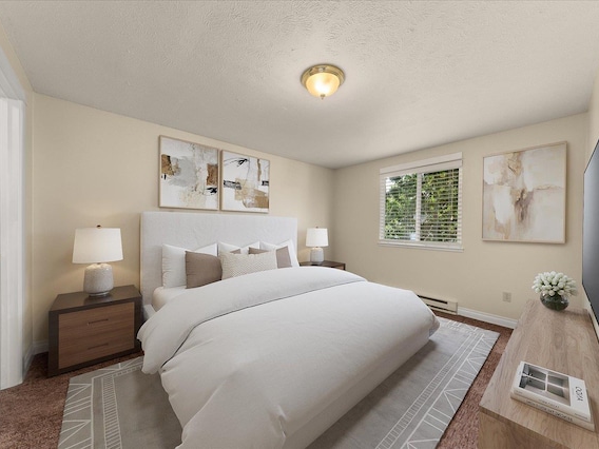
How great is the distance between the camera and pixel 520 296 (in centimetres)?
291

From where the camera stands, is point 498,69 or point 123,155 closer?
point 498,69

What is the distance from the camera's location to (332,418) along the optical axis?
4.86 feet

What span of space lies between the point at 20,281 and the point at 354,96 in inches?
122

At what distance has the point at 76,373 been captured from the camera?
2.00 meters

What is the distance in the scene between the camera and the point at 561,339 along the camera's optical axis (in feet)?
4.99

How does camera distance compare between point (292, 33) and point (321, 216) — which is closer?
point (292, 33)

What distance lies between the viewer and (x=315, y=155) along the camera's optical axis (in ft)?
13.4

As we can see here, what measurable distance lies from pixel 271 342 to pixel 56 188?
2.54 metres

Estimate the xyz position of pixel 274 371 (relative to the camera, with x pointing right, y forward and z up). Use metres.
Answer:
(-0.12, 1.20, -0.70)

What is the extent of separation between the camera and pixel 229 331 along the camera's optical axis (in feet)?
4.69

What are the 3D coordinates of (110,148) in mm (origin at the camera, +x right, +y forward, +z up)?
(-1971, 2617, 795)

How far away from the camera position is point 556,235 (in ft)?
8.78

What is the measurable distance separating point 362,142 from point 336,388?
9.79 feet

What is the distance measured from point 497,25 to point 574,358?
186cm

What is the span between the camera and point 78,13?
142 cm

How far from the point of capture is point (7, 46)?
162cm

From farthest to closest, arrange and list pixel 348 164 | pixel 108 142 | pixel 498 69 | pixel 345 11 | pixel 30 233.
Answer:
pixel 348 164, pixel 108 142, pixel 30 233, pixel 498 69, pixel 345 11

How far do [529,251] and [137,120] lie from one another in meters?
4.60

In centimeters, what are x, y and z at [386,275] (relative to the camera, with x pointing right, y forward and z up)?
(142, 417, -84)

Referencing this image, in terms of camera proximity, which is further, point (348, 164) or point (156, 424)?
point (348, 164)

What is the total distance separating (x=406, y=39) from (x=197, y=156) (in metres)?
2.56

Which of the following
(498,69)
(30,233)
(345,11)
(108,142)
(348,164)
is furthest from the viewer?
(348,164)
